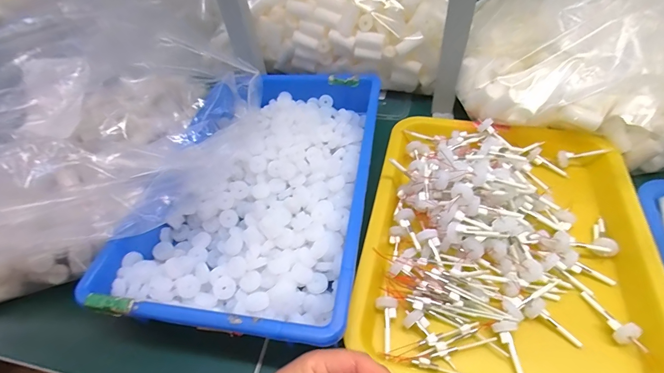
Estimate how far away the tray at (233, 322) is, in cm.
40.1
